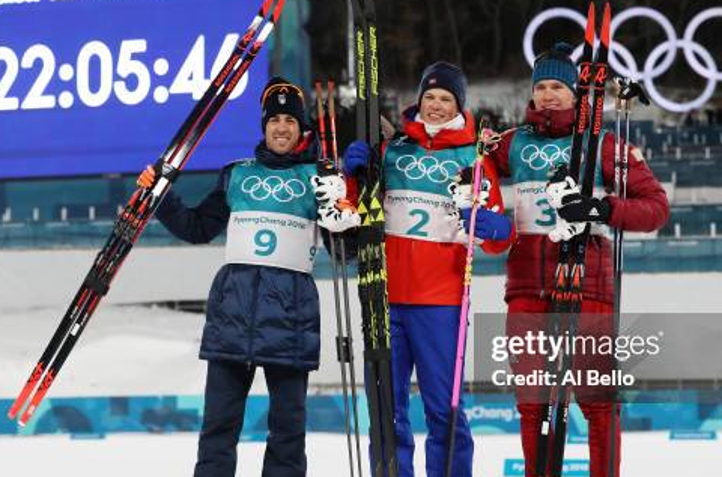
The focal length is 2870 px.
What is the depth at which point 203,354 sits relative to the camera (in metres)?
8.52

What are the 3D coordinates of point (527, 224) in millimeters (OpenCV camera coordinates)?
(497, -40, 8582)

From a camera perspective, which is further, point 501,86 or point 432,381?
point 501,86

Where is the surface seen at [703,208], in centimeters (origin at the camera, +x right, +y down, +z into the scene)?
(354, -31, 2965)

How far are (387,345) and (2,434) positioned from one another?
42.3ft

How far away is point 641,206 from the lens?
8.25 meters

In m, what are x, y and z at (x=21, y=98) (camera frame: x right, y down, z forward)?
(-3.38, -1.39, 28.64)

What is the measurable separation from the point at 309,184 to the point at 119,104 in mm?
19125

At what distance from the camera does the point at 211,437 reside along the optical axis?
8.56m

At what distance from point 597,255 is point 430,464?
31.1 inches

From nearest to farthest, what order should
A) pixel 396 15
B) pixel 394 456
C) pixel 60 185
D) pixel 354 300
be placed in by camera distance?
1. pixel 394 456
2. pixel 354 300
3. pixel 60 185
4. pixel 396 15

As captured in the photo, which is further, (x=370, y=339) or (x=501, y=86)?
(x=501, y=86)

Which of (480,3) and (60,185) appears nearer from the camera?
(60,185)

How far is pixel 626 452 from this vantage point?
1584 cm

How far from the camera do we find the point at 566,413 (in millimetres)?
8226

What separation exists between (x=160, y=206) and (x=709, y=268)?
16.8m

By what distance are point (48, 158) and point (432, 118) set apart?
20.5 meters

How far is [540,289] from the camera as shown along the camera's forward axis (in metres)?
8.45

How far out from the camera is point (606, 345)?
849cm

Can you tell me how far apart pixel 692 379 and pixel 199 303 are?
852cm

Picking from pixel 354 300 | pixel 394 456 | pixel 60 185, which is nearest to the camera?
pixel 394 456

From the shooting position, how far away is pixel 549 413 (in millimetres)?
8265

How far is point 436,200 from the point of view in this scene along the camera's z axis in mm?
8429
